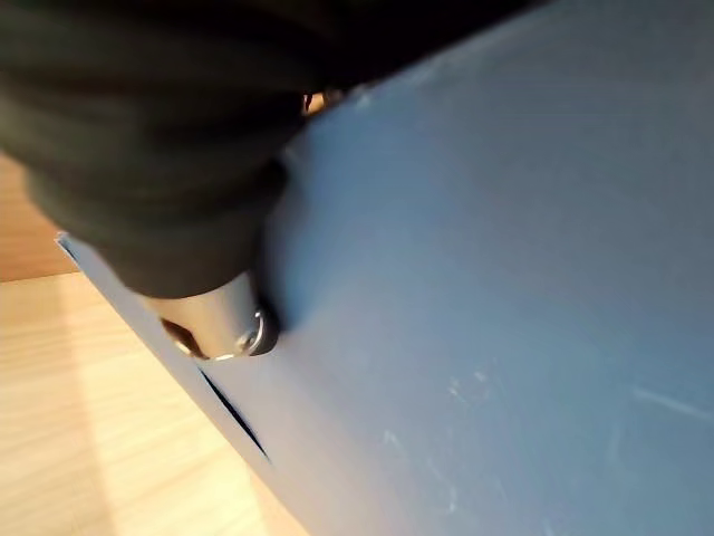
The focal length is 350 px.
Work out how far point (433, 490) is from the camera's viewpoint. (Unit: centimetres)

9.5 centimeters

Compute the depth of point (305, 409) in camera coordinates. (Unit: centimetres)

12.3 centimeters

Work out how far point (369, 341) is from point (399, 270). (Unit: centimetres)

2.2 centimeters

